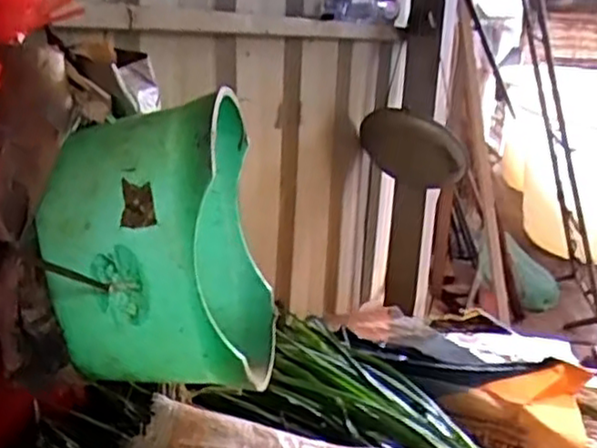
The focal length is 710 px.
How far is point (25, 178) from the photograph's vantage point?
0.668 meters

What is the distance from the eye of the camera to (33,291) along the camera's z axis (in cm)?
67.4

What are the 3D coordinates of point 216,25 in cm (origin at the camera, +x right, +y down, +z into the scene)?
(-12.7, -30.5, 109.9)

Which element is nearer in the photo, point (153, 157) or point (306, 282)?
point (153, 157)

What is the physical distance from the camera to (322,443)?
0.767 m

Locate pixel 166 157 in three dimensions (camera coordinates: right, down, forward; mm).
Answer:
(-121, -61, 654)

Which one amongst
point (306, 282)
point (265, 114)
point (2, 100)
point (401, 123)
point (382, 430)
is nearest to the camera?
point (2, 100)

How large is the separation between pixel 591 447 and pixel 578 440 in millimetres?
24

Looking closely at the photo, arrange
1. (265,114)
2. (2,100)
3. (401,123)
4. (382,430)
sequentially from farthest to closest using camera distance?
1. (401,123)
2. (265,114)
3. (382,430)
4. (2,100)

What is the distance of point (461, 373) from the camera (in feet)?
3.536

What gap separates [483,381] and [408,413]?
8.40 inches

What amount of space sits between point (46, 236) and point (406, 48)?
110.8 centimetres

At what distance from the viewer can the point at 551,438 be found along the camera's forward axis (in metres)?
1.006

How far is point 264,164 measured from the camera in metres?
1.325

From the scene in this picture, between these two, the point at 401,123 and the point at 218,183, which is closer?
the point at 218,183

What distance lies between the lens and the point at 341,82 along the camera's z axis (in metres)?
1.480

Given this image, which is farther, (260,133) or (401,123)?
(401,123)

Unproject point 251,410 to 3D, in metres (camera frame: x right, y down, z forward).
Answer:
(-0.055, 0.216, 0.831)

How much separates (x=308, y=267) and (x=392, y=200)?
261 millimetres

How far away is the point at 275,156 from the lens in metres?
1.317

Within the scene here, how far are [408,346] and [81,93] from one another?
26.82 inches

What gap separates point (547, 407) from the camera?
101.5cm

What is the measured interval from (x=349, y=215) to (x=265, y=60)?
58.3 cm
